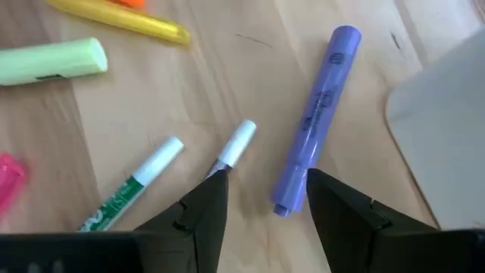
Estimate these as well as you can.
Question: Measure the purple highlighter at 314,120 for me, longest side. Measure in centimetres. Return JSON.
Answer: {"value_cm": 12.4}

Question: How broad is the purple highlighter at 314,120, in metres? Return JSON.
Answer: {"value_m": 0.017}

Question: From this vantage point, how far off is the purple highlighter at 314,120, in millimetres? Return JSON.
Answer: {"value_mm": 143}

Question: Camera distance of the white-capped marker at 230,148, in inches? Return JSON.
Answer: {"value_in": 5.6}

